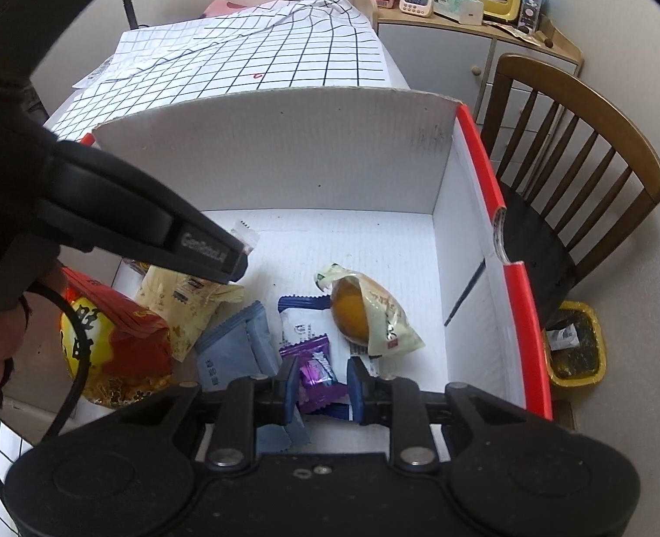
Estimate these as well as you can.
I need to know which is nearer the camera, the spot at pixel (583, 300) or the spot at pixel (305, 264).

spot at pixel (305, 264)

distance from camera to the spot at pixel (254, 332)? I need it in meters. Just the number.

0.181

Do you think the spot at pixel (485, 41) or the spot at pixel (459, 161) is closer to the camera?

spot at pixel (459, 161)

What's the range from the camera to the spot at pixel (505, 227)? I need it in meters. Just the number.

0.652

